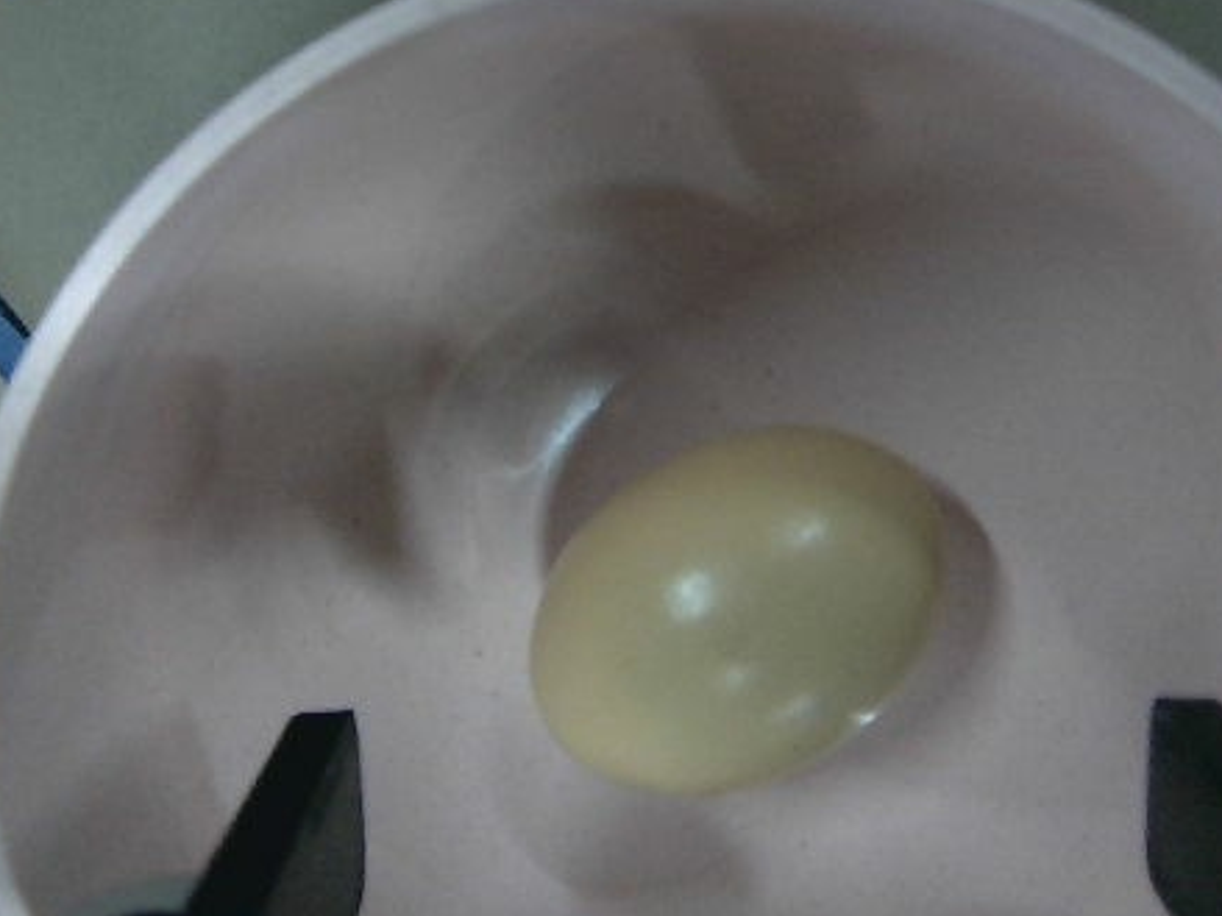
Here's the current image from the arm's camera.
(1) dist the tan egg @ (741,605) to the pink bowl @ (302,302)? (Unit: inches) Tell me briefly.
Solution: Straight line: 2.6 in.
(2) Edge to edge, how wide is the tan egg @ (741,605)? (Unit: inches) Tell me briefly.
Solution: 1.6 in or so.
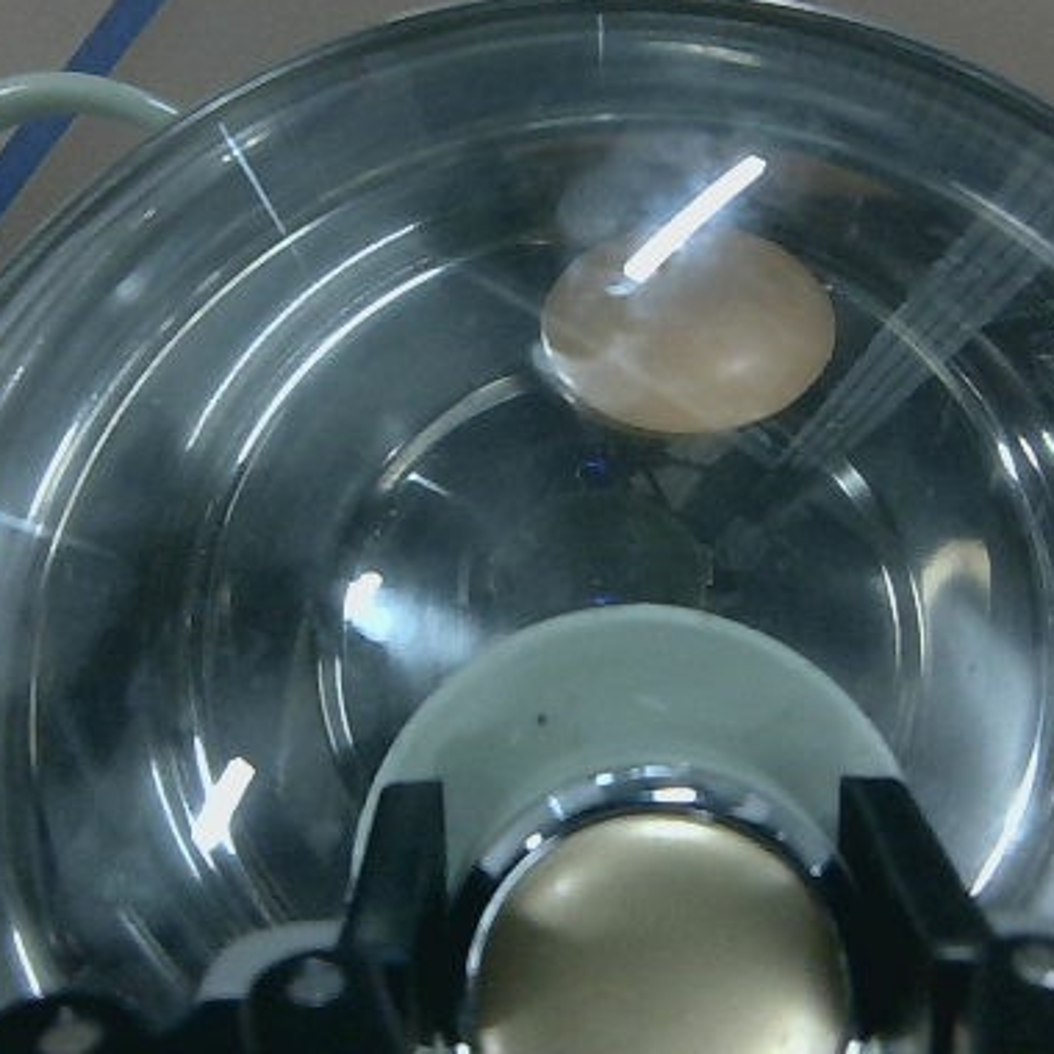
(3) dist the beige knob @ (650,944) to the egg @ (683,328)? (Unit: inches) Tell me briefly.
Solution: Straight line: 5.8 in.
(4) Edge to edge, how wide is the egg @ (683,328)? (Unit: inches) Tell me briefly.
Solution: 2.4 in or so.
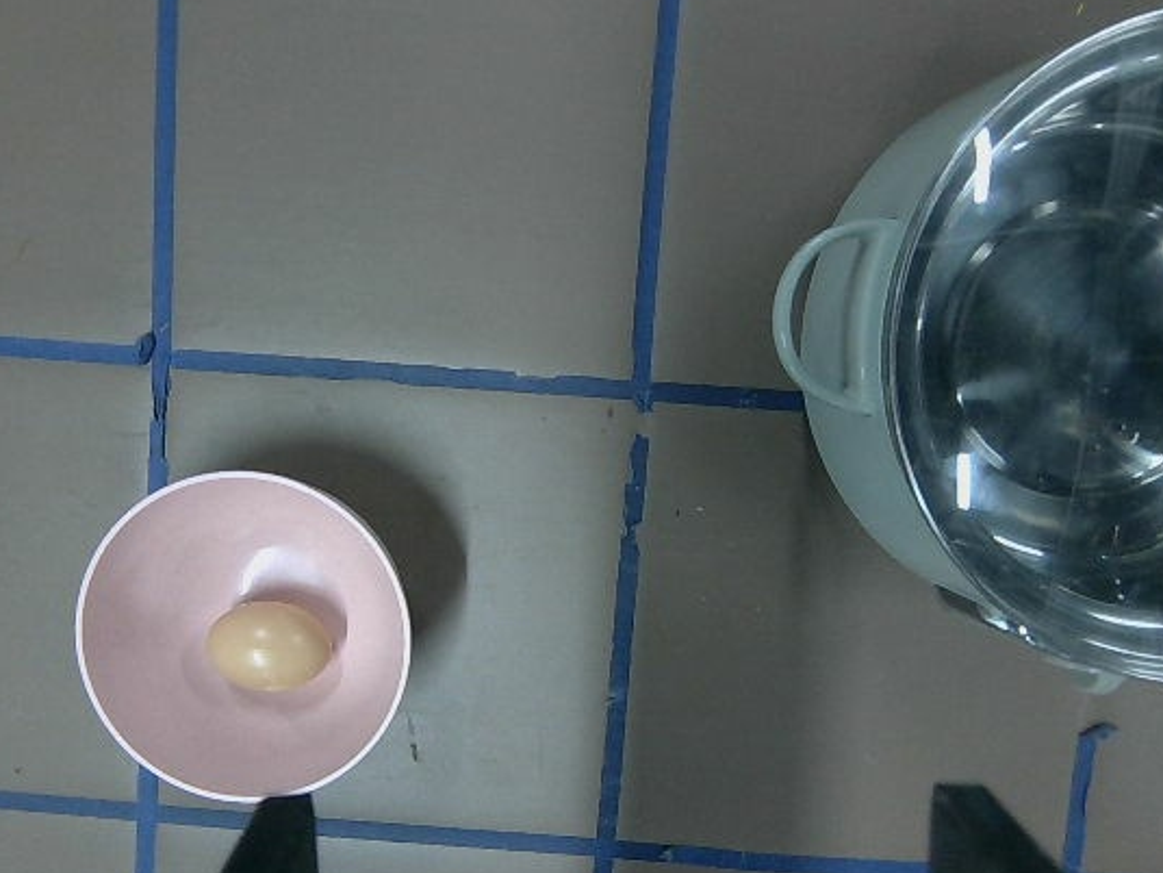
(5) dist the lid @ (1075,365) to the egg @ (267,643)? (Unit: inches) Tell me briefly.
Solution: Straight line: 15.4 in.
